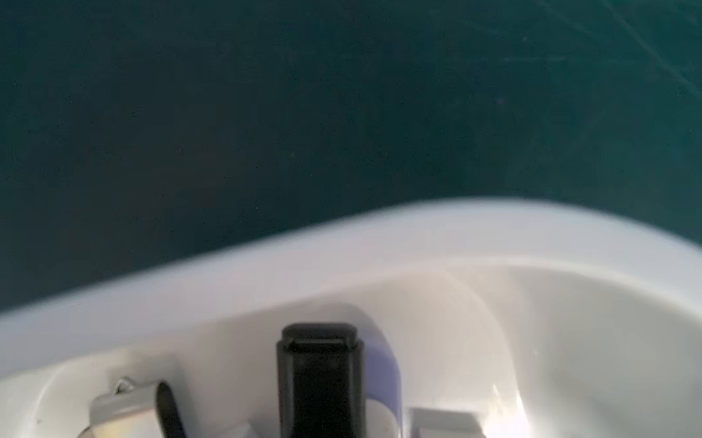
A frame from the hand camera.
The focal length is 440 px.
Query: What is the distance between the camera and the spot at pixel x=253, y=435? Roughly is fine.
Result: 4 inches, roughly.
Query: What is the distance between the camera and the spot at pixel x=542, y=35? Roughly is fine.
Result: 4 inches, roughly.
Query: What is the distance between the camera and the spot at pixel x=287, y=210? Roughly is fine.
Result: 4 inches, roughly.
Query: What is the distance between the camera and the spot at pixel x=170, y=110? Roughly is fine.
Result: 4 inches, roughly.
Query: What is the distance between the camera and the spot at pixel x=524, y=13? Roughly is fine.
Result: 4 inches, roughly.
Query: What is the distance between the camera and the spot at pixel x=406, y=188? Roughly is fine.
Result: 4 inches, roughly.
